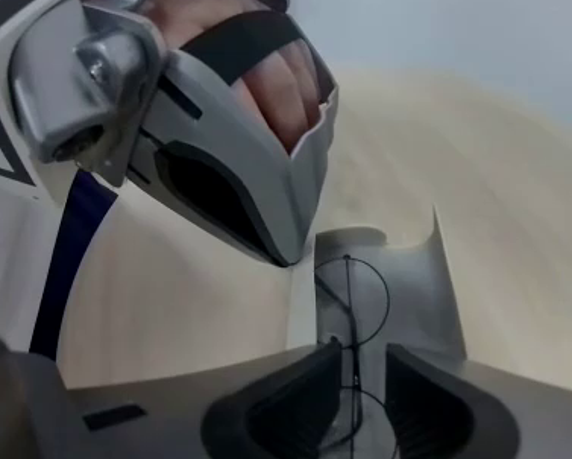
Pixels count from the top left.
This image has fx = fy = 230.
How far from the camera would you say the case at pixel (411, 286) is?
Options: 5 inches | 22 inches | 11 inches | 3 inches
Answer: 5 inches
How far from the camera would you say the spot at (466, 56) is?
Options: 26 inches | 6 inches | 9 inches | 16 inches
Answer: 16 inches
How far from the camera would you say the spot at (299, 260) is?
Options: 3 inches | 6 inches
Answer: 6 inches
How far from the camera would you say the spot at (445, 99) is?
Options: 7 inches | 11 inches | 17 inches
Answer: 11 inches
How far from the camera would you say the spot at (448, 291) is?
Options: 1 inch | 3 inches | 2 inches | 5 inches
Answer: 5 inches
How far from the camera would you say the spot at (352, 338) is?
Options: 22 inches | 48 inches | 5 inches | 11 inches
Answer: 5 inches
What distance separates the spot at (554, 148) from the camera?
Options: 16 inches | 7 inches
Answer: 7 inches
